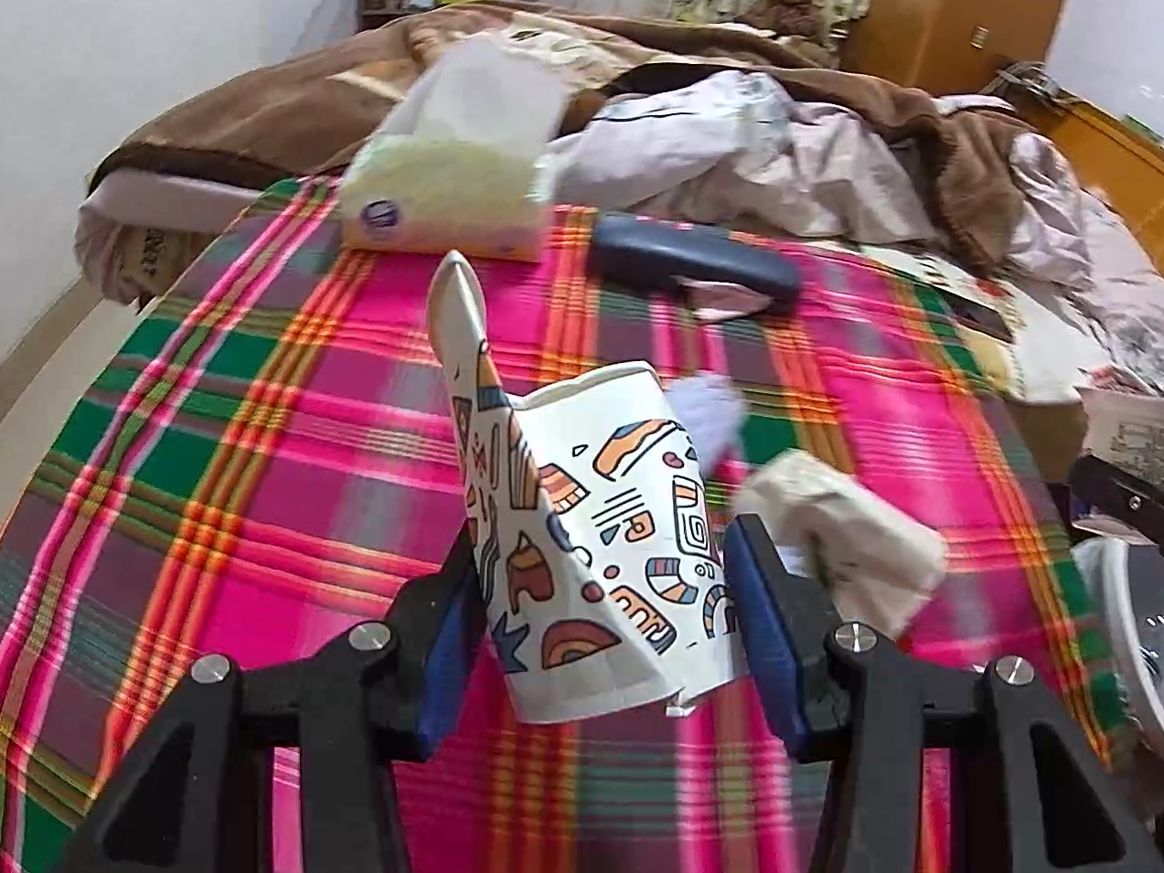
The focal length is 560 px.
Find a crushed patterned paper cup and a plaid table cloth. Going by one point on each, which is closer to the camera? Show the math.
Crushed patterned paper cup: at (592, 541), depth ~ 9.5 cm
Plaid table cloth: at (272, 486), depth ~ 20.2 cm
Depths: 9.5 < 20.2
Closer to the camera: crushed patterned paper cup
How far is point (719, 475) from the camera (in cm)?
25.3
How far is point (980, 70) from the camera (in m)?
1.46
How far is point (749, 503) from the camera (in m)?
0.22
